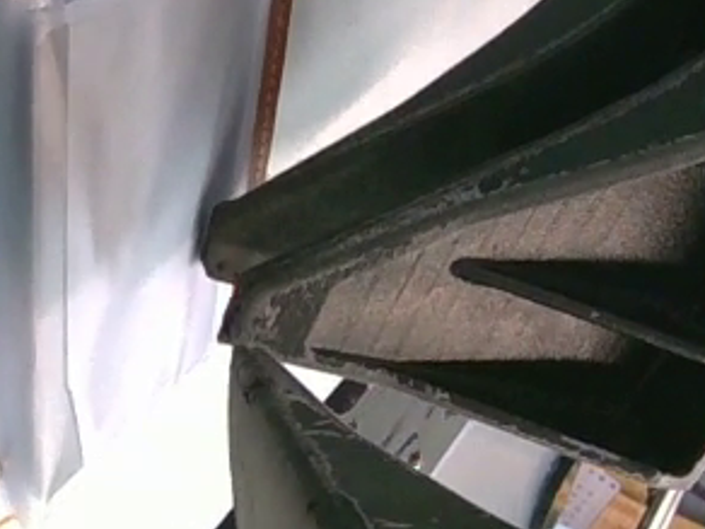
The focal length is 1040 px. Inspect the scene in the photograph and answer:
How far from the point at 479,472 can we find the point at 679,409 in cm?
40.0

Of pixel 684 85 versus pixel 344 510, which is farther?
pixel 684 85

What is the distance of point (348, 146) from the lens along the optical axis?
18.5 cm

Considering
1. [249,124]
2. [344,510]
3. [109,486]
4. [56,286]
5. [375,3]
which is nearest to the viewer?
[344,510]

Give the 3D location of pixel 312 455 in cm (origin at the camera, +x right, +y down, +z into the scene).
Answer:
(-0.4, 1.8, 10.1)

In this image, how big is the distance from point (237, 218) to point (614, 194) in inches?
2.35

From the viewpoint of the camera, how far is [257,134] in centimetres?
19.6

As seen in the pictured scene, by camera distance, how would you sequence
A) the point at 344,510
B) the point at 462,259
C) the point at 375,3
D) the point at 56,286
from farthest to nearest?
the point at 375,3 > the point at 462,259 > the point at 56,286 > the point at 344,510

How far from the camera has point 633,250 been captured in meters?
0.180

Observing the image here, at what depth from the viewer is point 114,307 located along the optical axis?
17.0 cm

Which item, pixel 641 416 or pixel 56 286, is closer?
pixel 56 286

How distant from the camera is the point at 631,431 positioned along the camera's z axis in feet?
0.625

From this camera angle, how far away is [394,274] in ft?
0.551

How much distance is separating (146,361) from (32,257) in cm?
5.2

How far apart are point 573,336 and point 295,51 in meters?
0.076

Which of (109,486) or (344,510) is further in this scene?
(109,486)

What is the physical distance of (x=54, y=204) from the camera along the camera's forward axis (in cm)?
14.1

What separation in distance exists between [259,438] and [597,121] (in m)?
0.082

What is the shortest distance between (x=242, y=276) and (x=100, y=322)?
25mm

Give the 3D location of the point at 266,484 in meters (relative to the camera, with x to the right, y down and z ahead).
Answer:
(-0.009, 0.023, 0.111)

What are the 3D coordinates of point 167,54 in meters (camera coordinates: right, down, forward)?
(-0.028, -0.032, 0.154)

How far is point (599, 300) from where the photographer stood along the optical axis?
178 mm

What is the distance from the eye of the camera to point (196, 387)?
231mm
